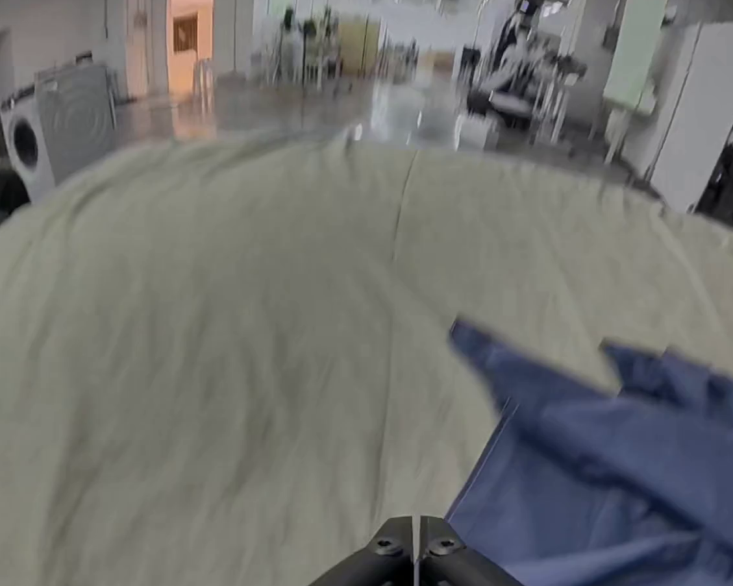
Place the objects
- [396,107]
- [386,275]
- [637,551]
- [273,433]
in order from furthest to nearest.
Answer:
[396,107]
[386,275]
[273,433]
[637,551]

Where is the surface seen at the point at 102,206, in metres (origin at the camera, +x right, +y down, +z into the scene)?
(-0.487, -0.178, 0.574)

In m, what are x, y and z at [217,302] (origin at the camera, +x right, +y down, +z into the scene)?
(-0.148, 0.005, 0.353)

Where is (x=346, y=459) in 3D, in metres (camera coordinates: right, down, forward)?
(-0.015, 0.109, 0.226)

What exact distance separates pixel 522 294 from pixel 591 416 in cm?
17.7

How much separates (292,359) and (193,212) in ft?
1.157

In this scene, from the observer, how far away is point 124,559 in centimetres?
16.0

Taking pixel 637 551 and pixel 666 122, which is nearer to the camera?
pixel 637 551

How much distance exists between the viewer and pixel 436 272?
1.326ft

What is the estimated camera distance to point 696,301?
1.360ft

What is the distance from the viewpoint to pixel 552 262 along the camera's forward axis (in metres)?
0.447

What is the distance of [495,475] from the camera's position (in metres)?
0.215

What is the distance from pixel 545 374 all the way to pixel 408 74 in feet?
23.306

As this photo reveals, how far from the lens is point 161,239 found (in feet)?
1.514

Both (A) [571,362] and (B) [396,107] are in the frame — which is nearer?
(A) [571,362]

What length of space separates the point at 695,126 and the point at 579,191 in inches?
103.88

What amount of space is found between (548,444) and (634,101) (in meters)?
3.908

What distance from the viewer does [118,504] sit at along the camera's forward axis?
0.619 feet

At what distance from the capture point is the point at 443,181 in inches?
25.60

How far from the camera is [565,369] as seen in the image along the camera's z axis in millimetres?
294

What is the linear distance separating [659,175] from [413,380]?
357.3 centimetres

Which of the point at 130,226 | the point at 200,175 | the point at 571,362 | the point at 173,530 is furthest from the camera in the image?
the point at 200,175
